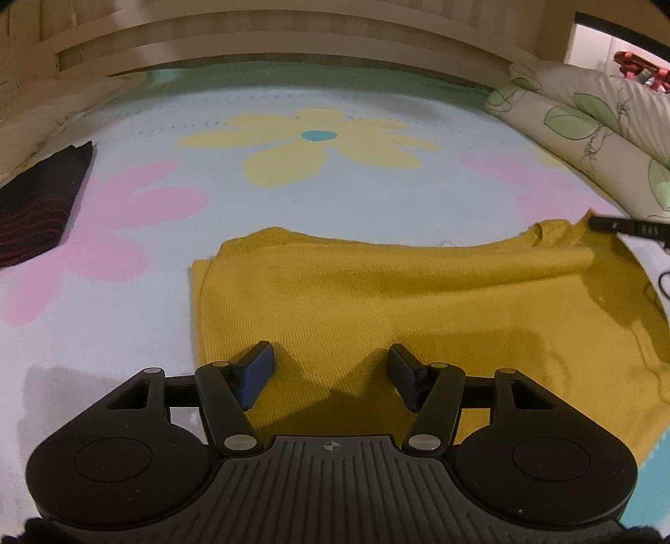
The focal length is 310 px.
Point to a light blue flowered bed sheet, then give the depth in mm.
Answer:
[147,293], 165 mm

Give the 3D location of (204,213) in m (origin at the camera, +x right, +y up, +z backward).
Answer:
(-0.101, 0.054, -0.229)

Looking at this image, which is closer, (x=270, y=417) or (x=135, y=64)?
(x=270, y=417)

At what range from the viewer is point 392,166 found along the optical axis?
0.318 m

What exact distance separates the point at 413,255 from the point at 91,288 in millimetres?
206

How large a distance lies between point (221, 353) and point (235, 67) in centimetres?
80.6

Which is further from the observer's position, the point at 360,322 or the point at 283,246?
the point at 283,246

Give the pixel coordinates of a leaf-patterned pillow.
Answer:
(586, 126)

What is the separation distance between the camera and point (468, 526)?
0.037m

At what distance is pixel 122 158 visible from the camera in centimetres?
29.2

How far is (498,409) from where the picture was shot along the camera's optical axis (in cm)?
7.1

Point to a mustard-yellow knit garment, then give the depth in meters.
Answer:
(419, 301), 0.169 meters

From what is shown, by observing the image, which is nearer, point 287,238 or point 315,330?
point 315,330

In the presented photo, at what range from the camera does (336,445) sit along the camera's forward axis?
2.42 inches

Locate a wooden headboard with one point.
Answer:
(293,46)

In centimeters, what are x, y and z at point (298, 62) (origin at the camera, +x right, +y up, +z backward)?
(-9.5, 61.5, -71.7)

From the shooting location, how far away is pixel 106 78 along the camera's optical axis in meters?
0.516

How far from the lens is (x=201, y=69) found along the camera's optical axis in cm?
63.6

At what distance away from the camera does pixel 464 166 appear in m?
0.350

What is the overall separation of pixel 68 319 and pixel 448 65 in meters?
1.097

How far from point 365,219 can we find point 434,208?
7.1 centimetres
